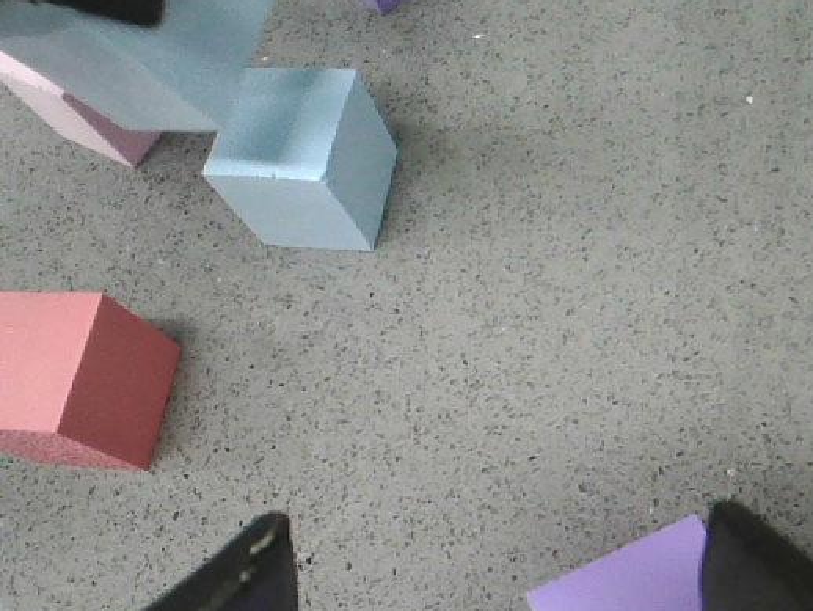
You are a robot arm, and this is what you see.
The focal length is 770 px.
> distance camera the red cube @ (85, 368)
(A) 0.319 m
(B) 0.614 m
(A) 0.319 m
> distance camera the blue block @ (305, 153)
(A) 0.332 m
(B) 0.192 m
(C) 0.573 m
(A) 0.332 m
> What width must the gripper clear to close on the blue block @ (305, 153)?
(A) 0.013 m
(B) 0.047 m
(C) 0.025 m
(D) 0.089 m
(D) 0.089 m
